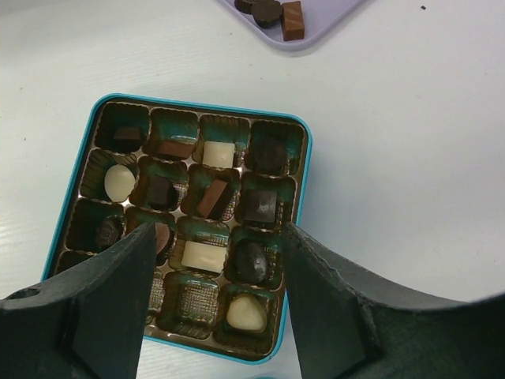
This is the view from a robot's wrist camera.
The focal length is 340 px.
Q: Looking at the image, how far left or right of the fingertips is the teal box near (193, 292)? Answer in a sentence.
A: The sideways correction needed to align the end effector with the teal box near (193, 292) is 0.021 meters to the left.
Q: Give me the side offset to the dark chocolate near (251, 264), measured from the fingertips. Answer in a sentence.
A: For the fingers to line up with the dark chocolate near (251, 264), the hand should shift 0.026 meters to the right.
Q: How far to the side of the end effector does the brown bar near (295, 23) lie? Answer in a sentence.
A: Taken left-right from the claw, the brown bar near (295, 23) is located 0.073 meters to the right.
Q: How far the fingers are from the lilac tray near (327, 16)? Answer in a sentence.
A: The Euclidean distance from the gripper fingertips to the lilac tray near (327, 16) is 0.294 meters.
